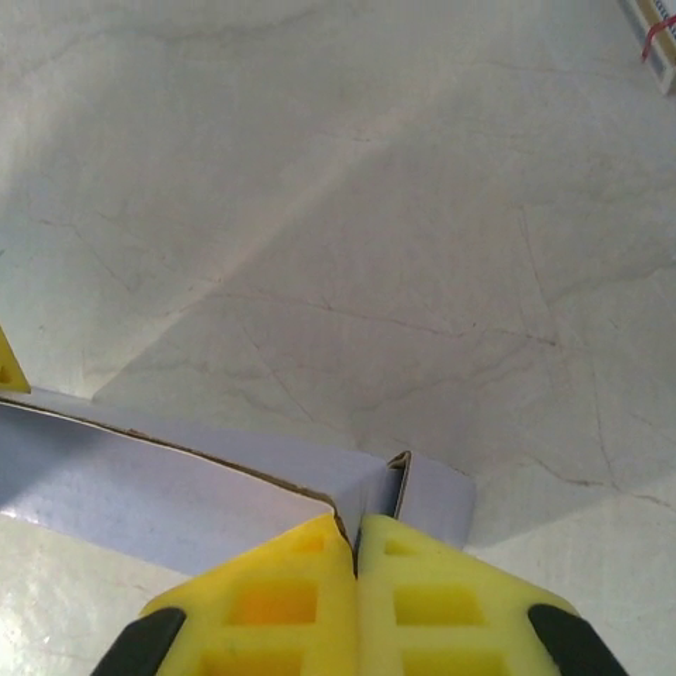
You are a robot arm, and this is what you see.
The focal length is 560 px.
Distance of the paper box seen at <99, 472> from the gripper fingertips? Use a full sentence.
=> The gap between the jaw tips and the paper box seen at <99, 472> is about 5.5 centimetres.
